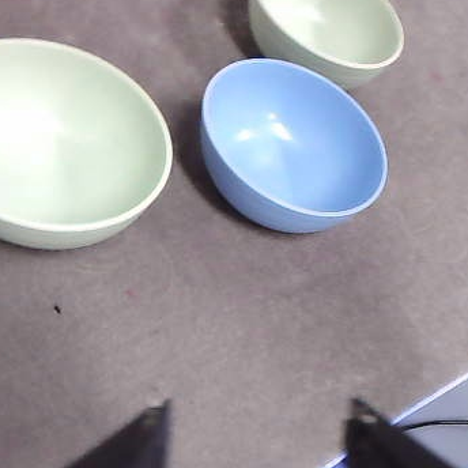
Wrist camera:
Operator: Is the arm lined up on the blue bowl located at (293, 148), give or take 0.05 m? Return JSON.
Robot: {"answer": true}
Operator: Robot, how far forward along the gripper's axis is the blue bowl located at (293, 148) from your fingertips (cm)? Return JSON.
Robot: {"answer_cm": 37.8}
